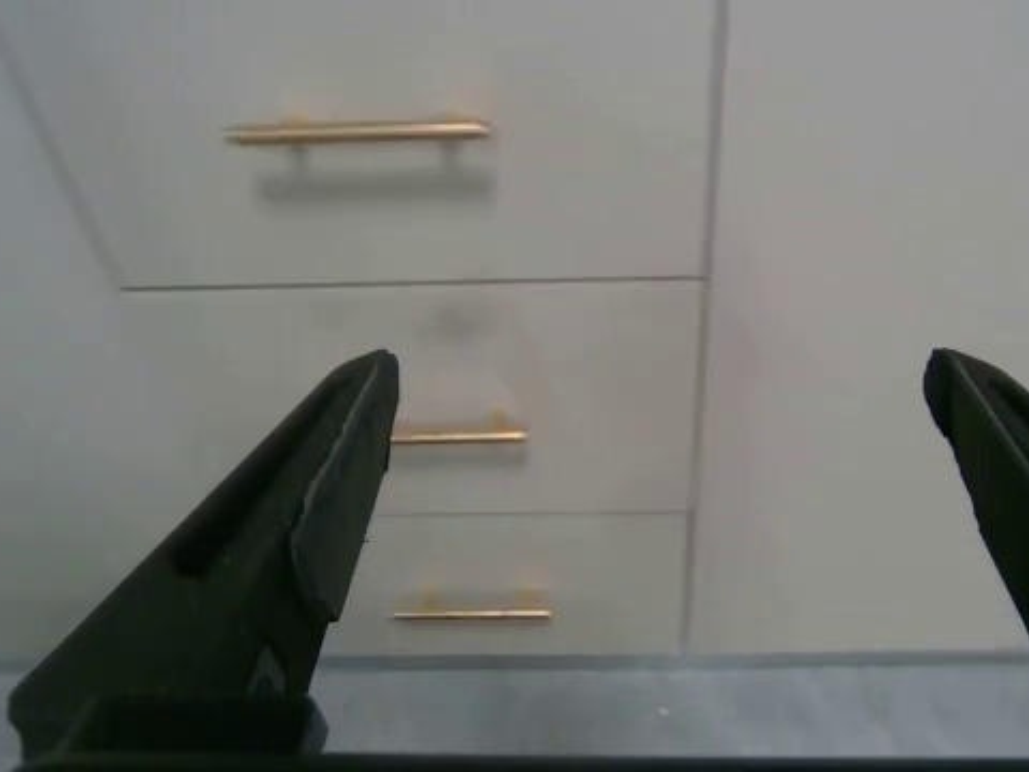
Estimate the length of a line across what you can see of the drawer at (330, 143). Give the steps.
True size: about 39.3 cm
Edges: (54, 143), (706, 143)
Size in pixels = 706 - 54 = 652 px
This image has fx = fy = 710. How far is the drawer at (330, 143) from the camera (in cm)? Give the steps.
Distance from the camera = focal length * true size / size in pixels = 710 * 39.3 / 652 = 42.8 cm
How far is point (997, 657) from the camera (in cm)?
77.2
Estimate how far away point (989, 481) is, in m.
0.102
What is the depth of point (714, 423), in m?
0.560
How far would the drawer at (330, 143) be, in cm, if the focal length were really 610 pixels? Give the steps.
Distance from the camera = focal length * true size / size in pixels = 610 * 39.3 / 652 = 36.8 cm
